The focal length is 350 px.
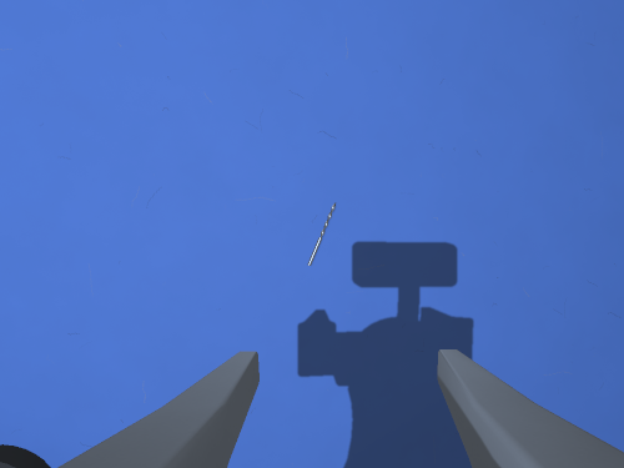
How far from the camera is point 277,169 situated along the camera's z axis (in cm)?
29.4

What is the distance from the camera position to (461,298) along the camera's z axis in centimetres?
30.5

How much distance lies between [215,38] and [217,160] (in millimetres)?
97

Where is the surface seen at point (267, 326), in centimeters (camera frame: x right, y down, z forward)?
(-3.6, 7.9, 29.8)

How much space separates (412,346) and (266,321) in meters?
0.13

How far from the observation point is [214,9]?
0.946 ft

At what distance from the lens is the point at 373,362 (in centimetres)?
30.4

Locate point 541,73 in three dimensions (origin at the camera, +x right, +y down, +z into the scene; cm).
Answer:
(21.3, -14.9, 30.2)

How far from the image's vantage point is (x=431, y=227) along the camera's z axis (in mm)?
302

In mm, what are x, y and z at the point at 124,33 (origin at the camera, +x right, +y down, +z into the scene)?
(-143, -155, 286)

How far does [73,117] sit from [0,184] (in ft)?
0.24

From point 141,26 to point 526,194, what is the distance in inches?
13.94

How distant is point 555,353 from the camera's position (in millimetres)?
312

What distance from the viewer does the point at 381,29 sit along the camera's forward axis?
0.29 metres

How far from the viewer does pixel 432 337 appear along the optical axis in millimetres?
305

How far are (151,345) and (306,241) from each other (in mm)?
150

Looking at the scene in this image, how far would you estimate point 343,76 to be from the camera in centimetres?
29.4

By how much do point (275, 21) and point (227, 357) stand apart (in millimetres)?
280
